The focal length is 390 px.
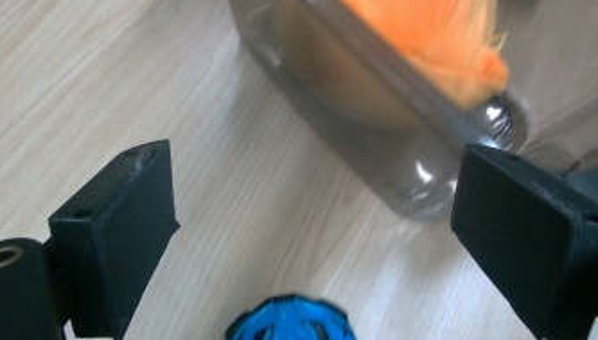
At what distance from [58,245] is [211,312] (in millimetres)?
168

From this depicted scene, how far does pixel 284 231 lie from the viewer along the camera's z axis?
0.237 m

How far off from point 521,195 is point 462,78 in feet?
0.376

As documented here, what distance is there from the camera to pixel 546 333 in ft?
0.245

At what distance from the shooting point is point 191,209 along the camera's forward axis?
23.8 cm

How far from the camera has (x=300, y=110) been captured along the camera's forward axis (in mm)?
265

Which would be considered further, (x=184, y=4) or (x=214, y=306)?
(x=184, y=4)

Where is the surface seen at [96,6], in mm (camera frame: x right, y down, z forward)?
(-158, -127, 288)

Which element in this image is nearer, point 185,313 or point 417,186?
point 185,313

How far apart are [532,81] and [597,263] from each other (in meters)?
0.256

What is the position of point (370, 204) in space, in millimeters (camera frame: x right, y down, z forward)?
(44, 21, 245)

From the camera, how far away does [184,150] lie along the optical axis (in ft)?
0.824

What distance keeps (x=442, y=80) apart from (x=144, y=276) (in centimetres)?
14.9

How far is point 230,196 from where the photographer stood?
24.2cm

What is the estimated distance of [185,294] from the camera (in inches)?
8.73

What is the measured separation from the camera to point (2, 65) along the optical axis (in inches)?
10.48

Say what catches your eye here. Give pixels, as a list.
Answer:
- container (365, 107)

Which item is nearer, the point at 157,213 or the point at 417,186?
the point at 157,213
